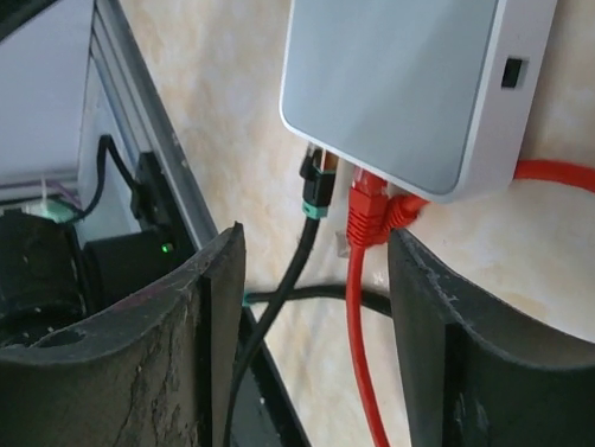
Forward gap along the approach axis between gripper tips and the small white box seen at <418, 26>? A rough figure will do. 0.05 m
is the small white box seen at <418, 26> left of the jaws Nope
